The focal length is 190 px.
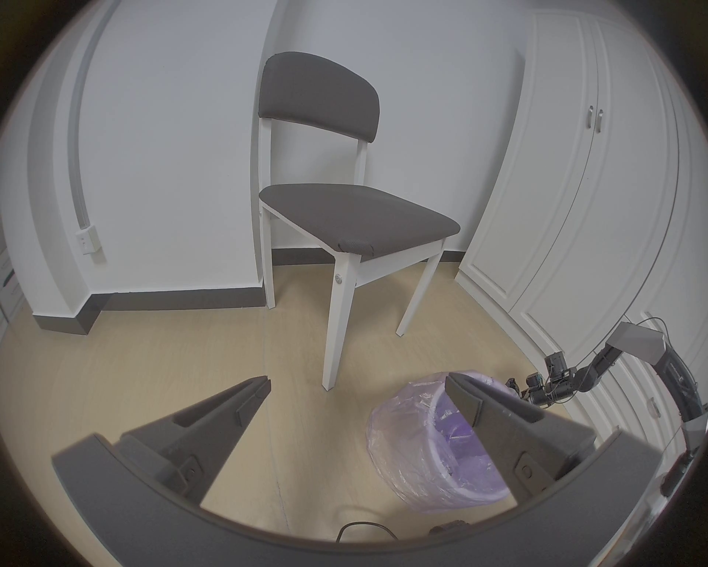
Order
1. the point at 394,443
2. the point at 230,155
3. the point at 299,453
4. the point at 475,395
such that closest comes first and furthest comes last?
the point at 475,395
the point at 394,443
the point at 299,453
the point at 230,155

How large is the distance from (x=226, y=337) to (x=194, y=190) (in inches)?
17.56

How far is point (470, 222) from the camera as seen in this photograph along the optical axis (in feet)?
3.75

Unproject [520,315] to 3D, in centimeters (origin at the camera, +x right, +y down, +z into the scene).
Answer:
(76.9, 14.1, 70.7)

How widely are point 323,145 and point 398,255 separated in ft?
2.05

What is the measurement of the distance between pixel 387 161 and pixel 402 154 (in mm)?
82

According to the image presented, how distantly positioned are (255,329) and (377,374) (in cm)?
41.9

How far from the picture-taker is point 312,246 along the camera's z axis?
35.82 inches

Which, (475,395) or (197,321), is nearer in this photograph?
(475,395)

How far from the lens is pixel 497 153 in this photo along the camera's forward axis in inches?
33.88

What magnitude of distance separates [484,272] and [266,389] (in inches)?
43.05

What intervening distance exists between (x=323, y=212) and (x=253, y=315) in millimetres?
514

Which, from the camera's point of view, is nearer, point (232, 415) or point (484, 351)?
point (232, 415)

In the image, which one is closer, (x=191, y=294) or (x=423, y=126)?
(x=191, y=294)

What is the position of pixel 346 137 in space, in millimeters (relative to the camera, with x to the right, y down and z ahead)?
(-30, -592, 655)

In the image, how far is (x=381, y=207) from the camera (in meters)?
0.37

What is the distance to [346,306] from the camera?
0.30 meters

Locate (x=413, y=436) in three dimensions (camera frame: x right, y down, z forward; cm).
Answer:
(8.8, 22.4, 23.0)

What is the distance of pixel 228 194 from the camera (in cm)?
42.6

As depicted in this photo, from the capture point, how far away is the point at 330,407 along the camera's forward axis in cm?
44.2

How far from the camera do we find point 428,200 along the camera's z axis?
0.95 m

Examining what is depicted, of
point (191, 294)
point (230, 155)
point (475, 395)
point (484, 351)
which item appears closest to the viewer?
point (475, 395)

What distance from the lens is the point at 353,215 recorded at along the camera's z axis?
0.30 metres
